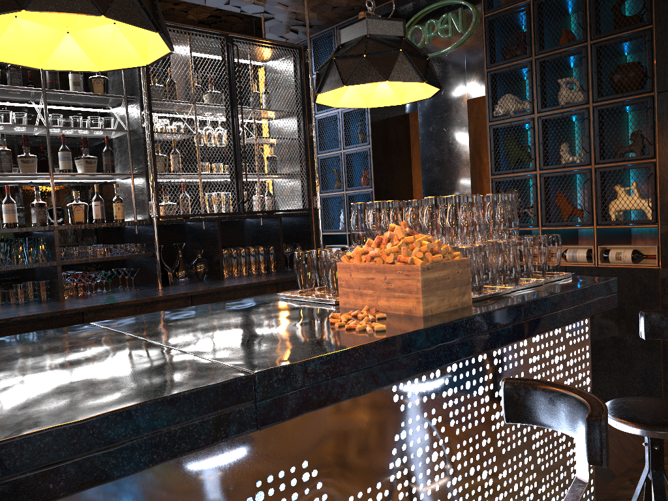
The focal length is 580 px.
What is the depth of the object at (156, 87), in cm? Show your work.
Edge pixels: (151, 67), (152, 100)
Actual size ≈ 26.3 cm
Size in the image = √((152 - 151)² + (100 - 67)²) = 33 px
Depth = focal length · actual size / size in the image = 580 · 26.3 / 33 = 462.2 cm
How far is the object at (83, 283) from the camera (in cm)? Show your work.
Edge pixels: (80, 271), (85, 293)
Actual size ≈ 16.9 cm
Size in the image = √((85 - 80)² + (293 - 271)²) = 23 px
Depth = focal length · actual size / size in the image = 580 · 16.9 / 23 = 426.2 cm
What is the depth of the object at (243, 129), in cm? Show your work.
Edge pixels: (241, 115), (243, 144)
Actual size ≈ 24.9 cm
Size in the image = √((243 - 241)² + (144 - 115)²) = 29 px
Depth = focal length · actual size / size in the image = 580 · 24.9 / 29 = 498.0 cm
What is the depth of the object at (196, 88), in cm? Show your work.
Edge pixels: (194, 73), (193, 102)
Actual size ≈ 24.0 cm
Size in the image = √((194 - 193)² + (102 - 73)²) = 29 px
Depth = focal length · actual size / size in the image = 580 · 24.0 / 29 = 480.0 cm
